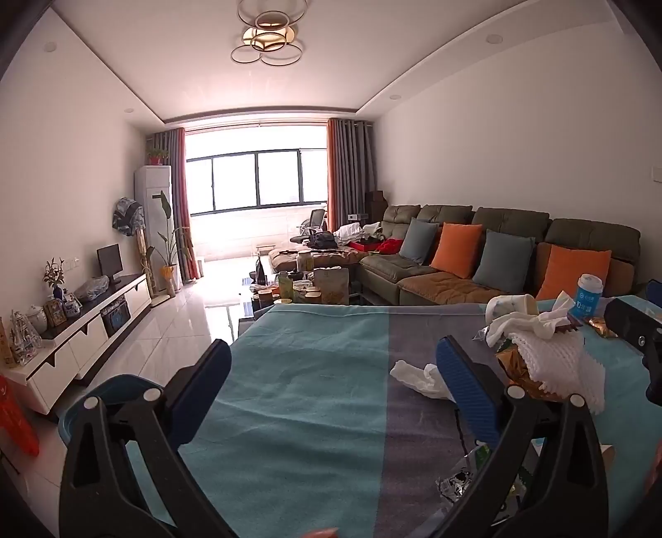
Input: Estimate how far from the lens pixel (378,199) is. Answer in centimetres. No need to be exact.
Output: approximately 356 centimetres
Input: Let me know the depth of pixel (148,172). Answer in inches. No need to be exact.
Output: approximately 96 inches
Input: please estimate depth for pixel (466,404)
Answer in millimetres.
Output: approximately 75 millimetres
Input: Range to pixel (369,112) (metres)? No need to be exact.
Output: approximately 3.27 metres
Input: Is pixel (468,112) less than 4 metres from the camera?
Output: yes
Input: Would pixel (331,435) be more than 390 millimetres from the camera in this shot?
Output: no
